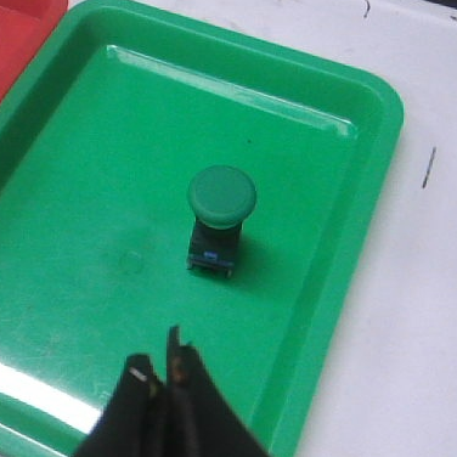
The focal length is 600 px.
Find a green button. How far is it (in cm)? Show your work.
Pixel: (223, 193)
Endpoints: (198, 219), (244, 172)
Size in the image = √((244 - 198)² + (219 - 172)²) = 66 px
Real size ≈ 3.8 cm
Distance = focal length × real size / size in the image = 600 × 3.8 / 66 = 34.5 cm
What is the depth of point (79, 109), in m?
0.454
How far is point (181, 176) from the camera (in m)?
0.424
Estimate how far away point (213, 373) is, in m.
0.357
